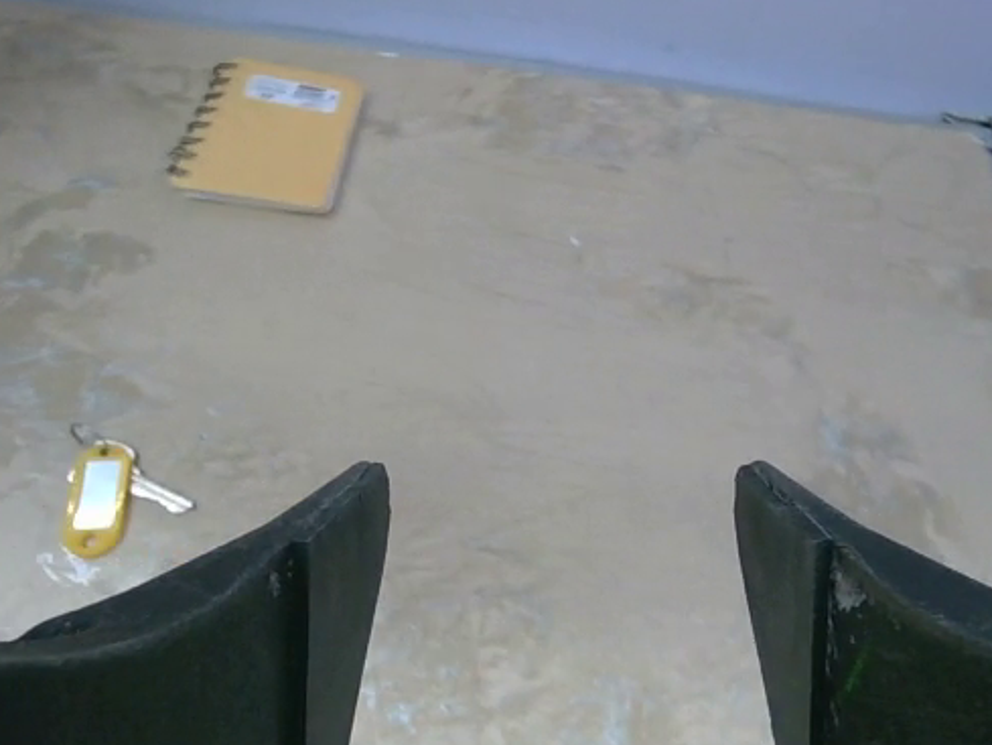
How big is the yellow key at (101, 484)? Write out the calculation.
Physical size ≈ 5.0 cm
Edges: (88, 556), (109, 442)
Apparent size = √((109 − 88)² + (556 − 442)²) = 116 px
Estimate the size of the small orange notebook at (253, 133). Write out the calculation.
Physical size ≈ 8.8 cm
Edges: (188, 122), (348, 150)
Apparent size = √((348 − 188)² + (150 − 122)²) = 162 px
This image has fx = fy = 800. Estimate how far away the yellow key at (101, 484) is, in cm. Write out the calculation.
Depth = focal length × physical size / apparent size = 800 × 5.0 / 116 = 34.5 cm
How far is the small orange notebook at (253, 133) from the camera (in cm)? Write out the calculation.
Depth = focal length × physical size / apparent size = 800 × 8.8 / 162 = 43.5 cm
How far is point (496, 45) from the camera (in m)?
0.534
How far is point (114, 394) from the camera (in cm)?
35.5
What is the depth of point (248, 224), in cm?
41.7
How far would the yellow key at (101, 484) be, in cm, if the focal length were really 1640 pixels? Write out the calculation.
Depth = focal length × physical size / apparent size = 1640 × 5.0 / 116 = 70.7 cm
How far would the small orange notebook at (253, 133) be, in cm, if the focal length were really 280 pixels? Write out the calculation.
Depth = focal length × physical size / apparent size = 280 × 8.8 / 162 = 15.2 cm
